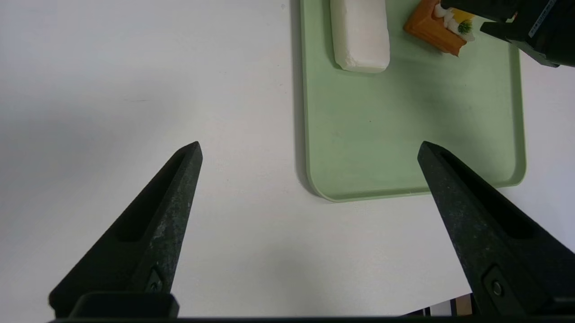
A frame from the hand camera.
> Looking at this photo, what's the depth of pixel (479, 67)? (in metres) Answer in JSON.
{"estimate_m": 0.412}
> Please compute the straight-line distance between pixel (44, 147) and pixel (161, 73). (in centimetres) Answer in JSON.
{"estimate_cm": 10.2}
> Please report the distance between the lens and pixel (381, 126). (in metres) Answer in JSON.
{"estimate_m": 0.334}
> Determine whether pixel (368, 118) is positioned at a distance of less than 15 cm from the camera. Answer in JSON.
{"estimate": false}
